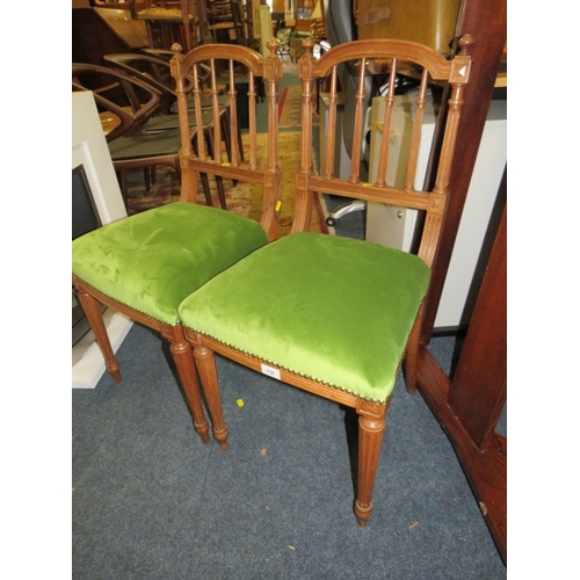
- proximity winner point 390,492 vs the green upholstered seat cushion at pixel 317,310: the green upholstered seat cushion at pixel 317,310
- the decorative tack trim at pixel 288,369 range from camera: 859 millimetres
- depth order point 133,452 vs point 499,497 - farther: point 133,452
